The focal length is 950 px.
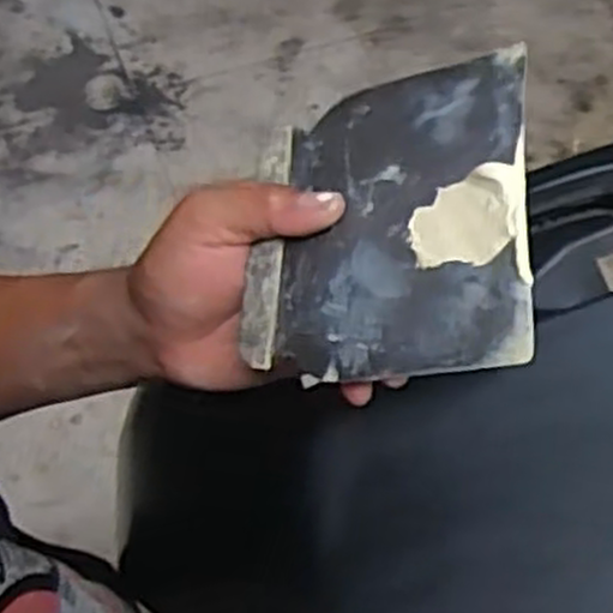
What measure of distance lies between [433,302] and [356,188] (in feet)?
0.197

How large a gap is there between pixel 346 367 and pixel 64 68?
1869 millimetres

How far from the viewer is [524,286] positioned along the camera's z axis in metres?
0.301

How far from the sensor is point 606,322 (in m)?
0.351

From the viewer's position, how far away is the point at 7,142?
1945 millimetres

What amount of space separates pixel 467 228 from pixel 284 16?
78.09 inches

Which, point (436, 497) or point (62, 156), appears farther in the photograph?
point (62, 156)

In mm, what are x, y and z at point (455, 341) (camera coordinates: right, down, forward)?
(49, 11, 309)

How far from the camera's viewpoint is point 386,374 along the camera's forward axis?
1.055 ft

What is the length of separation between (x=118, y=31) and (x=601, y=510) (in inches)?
77.13

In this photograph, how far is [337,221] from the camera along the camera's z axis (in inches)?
13.82

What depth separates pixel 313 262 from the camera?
355 millimetres

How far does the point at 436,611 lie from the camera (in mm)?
343

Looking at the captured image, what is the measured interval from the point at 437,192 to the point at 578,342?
0.080m

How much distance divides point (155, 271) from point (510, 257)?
13.9cm

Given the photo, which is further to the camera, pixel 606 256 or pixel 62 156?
pixel 62 156

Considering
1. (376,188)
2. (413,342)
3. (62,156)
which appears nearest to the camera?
(413,342)

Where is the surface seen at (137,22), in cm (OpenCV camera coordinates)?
(-37.8, -63.9, 212.5)

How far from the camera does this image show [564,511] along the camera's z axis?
1.081ft

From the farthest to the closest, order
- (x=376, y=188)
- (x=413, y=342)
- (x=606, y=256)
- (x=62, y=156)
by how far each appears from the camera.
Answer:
(x=62, y=156) → (x=606, y=256) → (x=376, y=188) → (x=413, y=342)

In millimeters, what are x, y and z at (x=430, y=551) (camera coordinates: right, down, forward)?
(46, 89, 352)

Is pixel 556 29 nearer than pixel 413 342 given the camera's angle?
No

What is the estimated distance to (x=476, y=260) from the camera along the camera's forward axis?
1.029 feet
